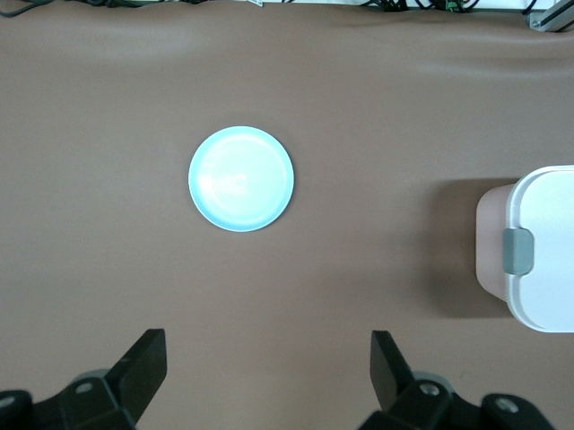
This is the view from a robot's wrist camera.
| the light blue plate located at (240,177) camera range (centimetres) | 63 |
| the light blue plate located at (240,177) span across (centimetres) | 19 |
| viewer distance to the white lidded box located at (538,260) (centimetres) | 48 |
